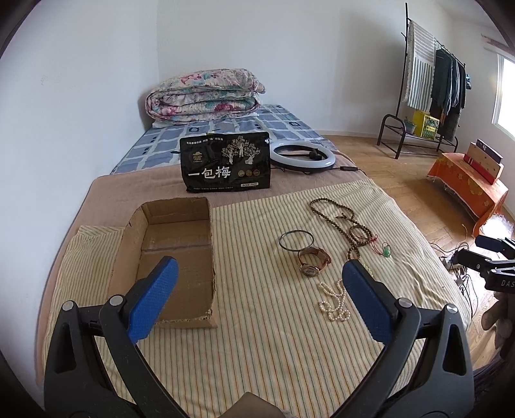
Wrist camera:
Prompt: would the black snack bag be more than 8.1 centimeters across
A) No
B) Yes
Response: B

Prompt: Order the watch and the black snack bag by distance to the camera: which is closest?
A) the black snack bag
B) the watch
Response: B

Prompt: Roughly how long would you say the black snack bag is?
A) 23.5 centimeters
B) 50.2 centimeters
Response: A

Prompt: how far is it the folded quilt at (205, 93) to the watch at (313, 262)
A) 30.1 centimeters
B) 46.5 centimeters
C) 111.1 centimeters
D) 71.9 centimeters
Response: C

